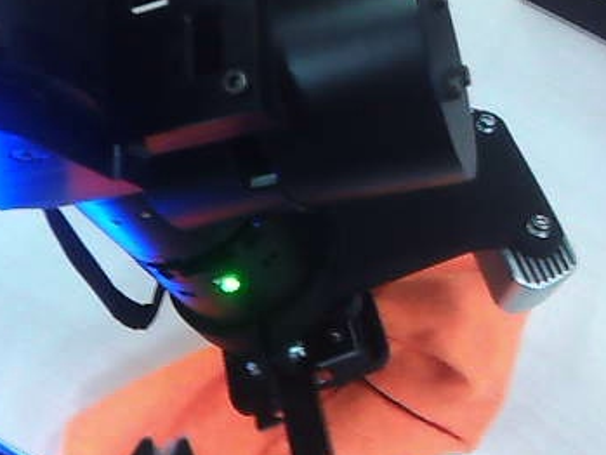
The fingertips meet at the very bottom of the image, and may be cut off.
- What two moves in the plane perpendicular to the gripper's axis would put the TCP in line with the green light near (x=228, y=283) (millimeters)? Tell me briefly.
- You'd move 4 mm to the right and 76 mm down.
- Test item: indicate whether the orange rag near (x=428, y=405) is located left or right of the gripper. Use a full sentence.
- The side of the gripper that the orange rag near (x=428, y=405) is on is the right.
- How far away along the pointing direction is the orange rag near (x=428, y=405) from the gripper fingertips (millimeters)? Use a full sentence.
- Ignoring sideways offset, the orange rag near (x=428, y=405) is ahead of the fingertips along the gripper's axis by 159 mm.
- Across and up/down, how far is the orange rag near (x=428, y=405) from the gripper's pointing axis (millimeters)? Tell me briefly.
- You'd move 84 mm to the right and 180 mm down.
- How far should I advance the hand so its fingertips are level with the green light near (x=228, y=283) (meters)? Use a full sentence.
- Along where the gripper points, the separation between its tips and the green light near (x=228, y=283) is 0.115 m.
